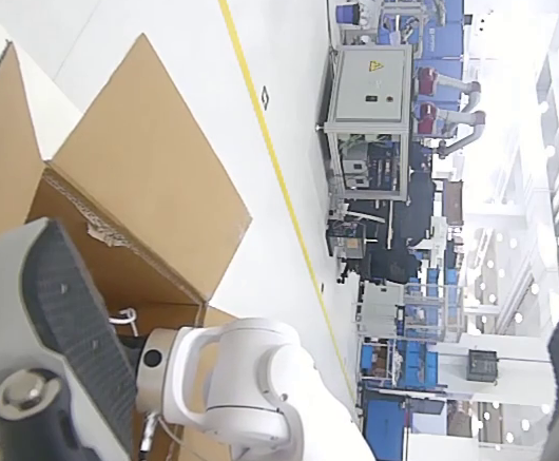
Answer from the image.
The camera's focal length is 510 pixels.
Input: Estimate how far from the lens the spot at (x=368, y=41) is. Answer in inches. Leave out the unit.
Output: 222.8
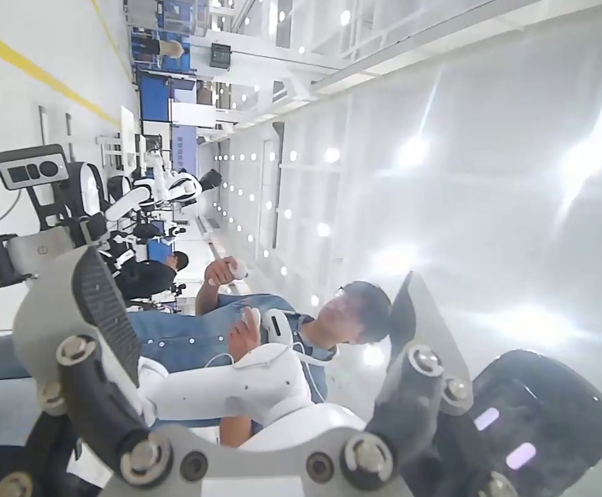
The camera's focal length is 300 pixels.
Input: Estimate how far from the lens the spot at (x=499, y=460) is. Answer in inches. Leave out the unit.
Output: 14.2
